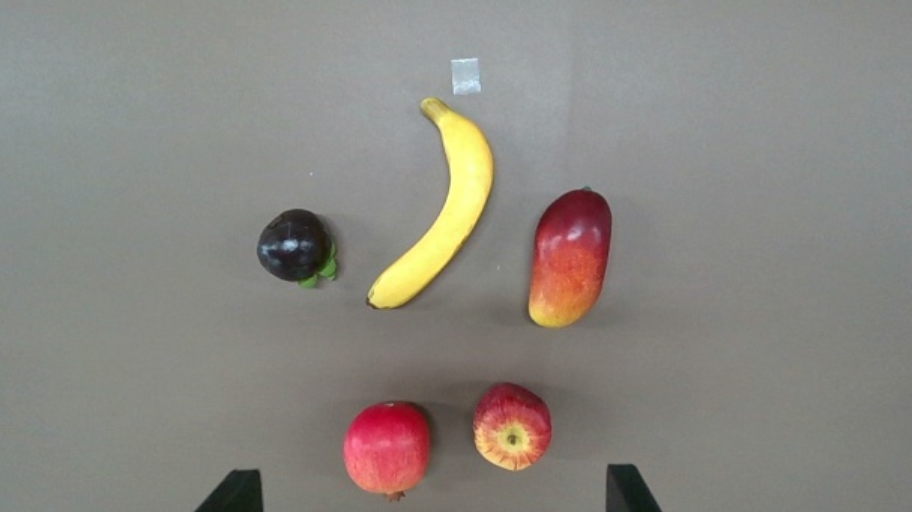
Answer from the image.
For someone facing the camera, would it be right to tell them the dark purple fruit near x=295, y=249 is on their left compared to the apple near x=511, y=418?
=> no
Nudge the dark purple fruit near x=295, y=249 a little leftward in the picture: are the apple near x=511, y=418 and the dark purple fruit near x=295, y=249 then closer together or further apart?
=> further apart
